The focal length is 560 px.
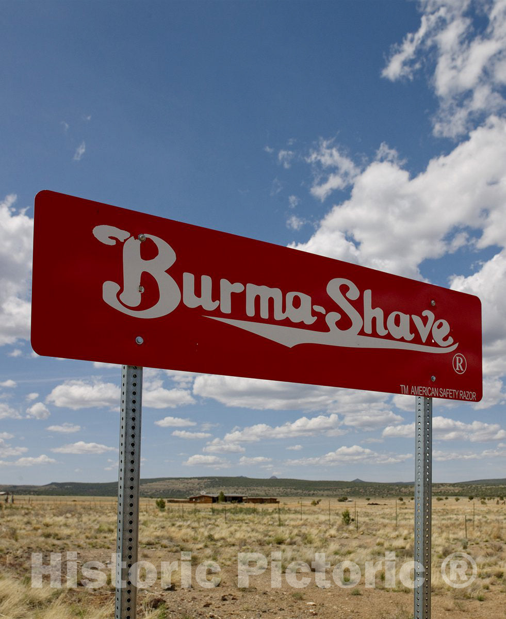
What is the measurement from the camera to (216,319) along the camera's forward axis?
11.9 ft

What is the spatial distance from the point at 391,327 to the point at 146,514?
32.2 meters

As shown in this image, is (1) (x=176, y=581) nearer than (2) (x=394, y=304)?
No

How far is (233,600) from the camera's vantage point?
11172 millimetres

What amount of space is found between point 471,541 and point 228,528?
10031mm

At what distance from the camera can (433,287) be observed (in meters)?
5.09

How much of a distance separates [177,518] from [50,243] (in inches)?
1195

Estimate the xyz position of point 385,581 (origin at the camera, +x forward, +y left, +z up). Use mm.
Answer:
(13422, -3157, -6492)

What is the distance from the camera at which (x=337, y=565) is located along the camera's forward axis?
15.2 metres

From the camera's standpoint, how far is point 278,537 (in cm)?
2006

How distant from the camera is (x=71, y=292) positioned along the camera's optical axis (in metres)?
3.06

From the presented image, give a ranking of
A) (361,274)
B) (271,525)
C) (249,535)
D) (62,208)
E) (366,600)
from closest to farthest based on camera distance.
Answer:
(62,208) < (361,274) < (366,600) < (249,535) < (271,525)

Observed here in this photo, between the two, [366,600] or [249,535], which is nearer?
[366,600]

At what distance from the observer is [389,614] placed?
10.5 m

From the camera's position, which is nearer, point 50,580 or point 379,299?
point 379,299

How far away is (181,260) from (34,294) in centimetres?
95

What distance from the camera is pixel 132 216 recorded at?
3.39 m

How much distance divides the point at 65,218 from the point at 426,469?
3400 mm

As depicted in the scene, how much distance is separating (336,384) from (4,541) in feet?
52.9

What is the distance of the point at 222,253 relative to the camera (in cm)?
376

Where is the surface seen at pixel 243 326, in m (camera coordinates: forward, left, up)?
(3.76, 0.07, -0.12)

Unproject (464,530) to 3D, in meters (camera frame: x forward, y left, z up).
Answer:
(23.80, -8.96, -9.35)

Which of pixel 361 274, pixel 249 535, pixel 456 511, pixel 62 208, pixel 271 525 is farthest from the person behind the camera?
pixel 456 511
